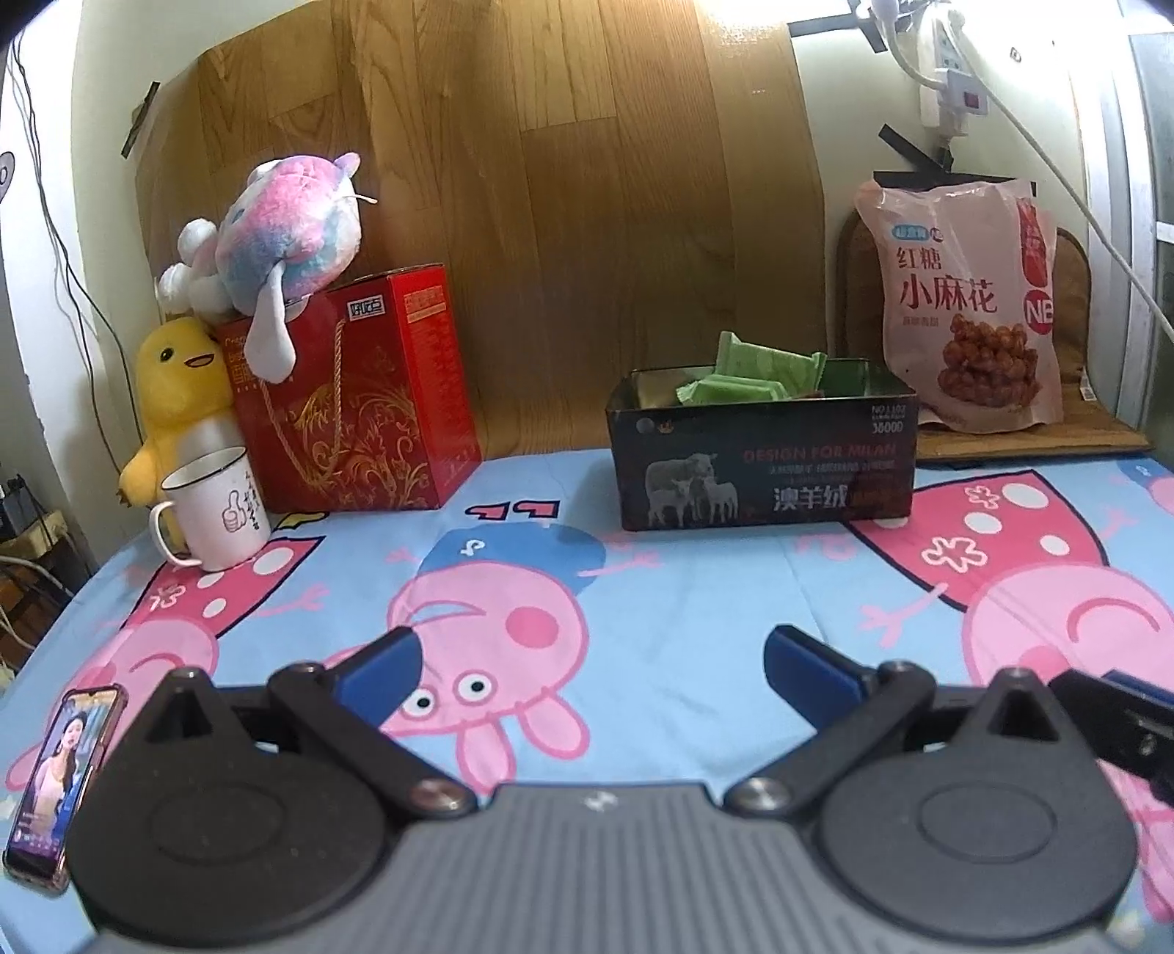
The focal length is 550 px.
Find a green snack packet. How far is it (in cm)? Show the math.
Pixel: (723, 385)
Opposite edges: (676, 390), (782, 385)
Size in pixels = sqrt((782 - 676)^2 + (390 - 385)^2) = 106 px
Actual size: about 7.6 cm
Distance from the camera = focal length * actual size / size in pixels = 550 * 7.6 / 106 = 39.4 cm
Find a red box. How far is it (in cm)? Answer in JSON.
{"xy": [401, 445], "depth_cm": 42.3}
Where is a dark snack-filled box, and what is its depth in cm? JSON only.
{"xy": [833, 455], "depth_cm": 32.1}
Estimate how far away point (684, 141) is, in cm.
40.4
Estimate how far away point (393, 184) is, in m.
0.438
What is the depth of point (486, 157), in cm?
42.1
